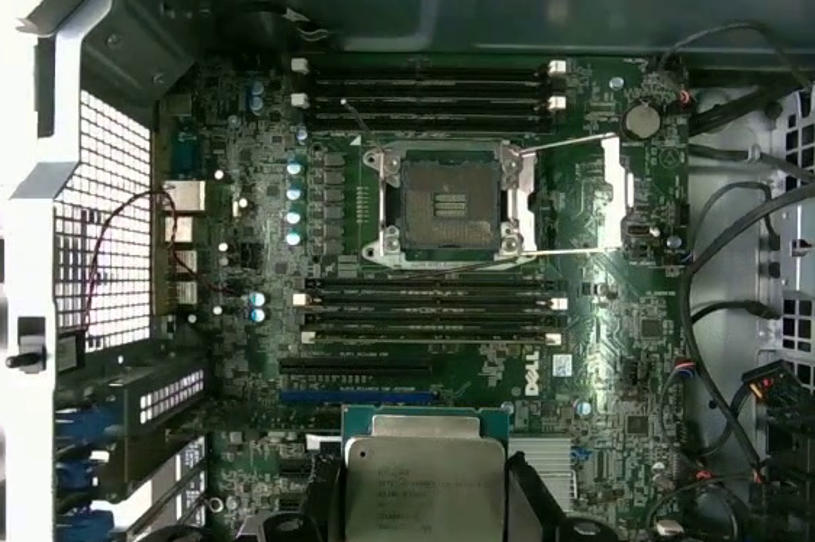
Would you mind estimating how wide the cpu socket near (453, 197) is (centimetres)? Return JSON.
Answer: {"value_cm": 8.6}
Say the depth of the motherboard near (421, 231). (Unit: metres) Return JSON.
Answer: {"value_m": 0.341}
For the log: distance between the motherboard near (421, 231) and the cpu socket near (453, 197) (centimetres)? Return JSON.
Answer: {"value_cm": 2.7}
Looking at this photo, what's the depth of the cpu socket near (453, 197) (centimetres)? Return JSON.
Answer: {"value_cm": 34.1}
